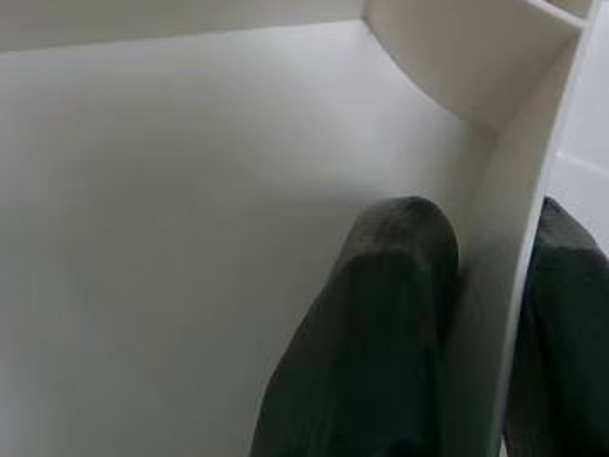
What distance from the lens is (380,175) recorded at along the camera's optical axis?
116 mm

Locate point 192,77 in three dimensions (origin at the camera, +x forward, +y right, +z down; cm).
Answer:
(12.3, -1.9, -2.6)

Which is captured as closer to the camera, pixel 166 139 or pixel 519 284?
pixel 519 284

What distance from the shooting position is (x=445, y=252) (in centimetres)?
7.7

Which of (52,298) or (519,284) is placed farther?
(52,298)

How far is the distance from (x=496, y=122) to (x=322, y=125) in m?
0.03

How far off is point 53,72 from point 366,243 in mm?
76

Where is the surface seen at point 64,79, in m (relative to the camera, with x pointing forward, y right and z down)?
(0.125, -0.041, -0.026)

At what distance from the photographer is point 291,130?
0.401 ft

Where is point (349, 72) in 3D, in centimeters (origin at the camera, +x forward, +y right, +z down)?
(12.5, 0.8, -2.8)

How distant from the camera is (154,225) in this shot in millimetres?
114

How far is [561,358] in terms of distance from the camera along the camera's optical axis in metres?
0.06

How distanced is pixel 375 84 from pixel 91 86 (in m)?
0.05

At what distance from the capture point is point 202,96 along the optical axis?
123 millimetres

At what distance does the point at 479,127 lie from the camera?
0.377 ft

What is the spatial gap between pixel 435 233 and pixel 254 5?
63 mm

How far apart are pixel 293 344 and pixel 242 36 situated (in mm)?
70

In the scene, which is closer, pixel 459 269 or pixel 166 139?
pixel 459 269

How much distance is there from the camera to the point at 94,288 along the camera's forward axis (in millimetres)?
109

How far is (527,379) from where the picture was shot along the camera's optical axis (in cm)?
6.7
